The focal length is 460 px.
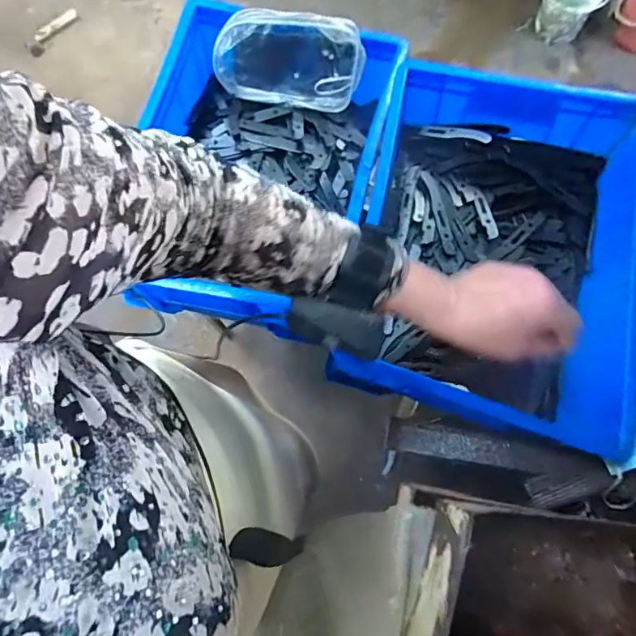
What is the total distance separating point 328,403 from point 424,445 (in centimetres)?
72.1

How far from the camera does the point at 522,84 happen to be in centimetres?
57.1

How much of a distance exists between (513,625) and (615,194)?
50.7 cm

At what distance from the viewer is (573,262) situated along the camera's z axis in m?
0.605

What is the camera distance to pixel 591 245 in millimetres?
595

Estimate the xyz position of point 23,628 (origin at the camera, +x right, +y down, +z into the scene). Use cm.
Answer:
(-8.8, 9.3, 13.3)

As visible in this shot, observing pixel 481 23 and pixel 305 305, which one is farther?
pixel 481 23

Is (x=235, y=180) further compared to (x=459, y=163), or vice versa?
(x=459, y=163)

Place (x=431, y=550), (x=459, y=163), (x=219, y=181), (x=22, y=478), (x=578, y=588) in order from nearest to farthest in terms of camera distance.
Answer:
1. (x=22, y=478)
2. (x=219, y=181)
3. (x=431, y=550)
4. (x=578, y=588)
5. (x=459, y=163)

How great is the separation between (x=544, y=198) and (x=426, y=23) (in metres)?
1.479

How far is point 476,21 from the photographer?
5.475 feet

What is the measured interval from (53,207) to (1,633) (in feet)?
0.435

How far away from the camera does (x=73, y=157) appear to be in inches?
6.57

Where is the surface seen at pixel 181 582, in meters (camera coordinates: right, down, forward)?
(-0.052, 0.100, 0.171)

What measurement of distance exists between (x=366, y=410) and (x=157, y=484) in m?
1.040

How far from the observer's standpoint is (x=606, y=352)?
515mm

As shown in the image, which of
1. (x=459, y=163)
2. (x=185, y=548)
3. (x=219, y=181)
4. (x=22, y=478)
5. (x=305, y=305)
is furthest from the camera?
(x=459, y=163)

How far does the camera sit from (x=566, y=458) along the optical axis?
50.0 cm

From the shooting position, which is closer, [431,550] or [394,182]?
[431,550]

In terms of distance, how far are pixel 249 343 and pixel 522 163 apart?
84.0 centimetres

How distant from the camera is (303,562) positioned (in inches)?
20.98

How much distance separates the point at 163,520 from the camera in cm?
17.9

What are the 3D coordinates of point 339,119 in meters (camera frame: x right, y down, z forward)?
(0.030, -0.284, 0.649)
